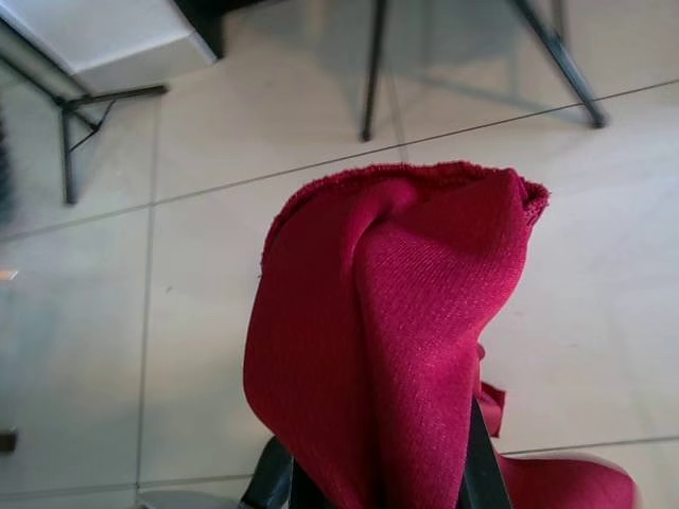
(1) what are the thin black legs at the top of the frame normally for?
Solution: Legs like those normally hold up a piece of furniture, such as a table or chair.
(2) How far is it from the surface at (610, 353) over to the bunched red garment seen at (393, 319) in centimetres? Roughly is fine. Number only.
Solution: 74
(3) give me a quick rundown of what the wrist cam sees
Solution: A piece of dark red fabric is bunched up at the bottom center, between black gripper fingers. Behind it is a floor of light, glossy tiles with dark grout lines. Thin black metal legs stand on the floor near the top, and there's a white surface in the upper left corner.
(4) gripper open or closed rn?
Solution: It looks partly closed, with fabric bunched between the fingers.
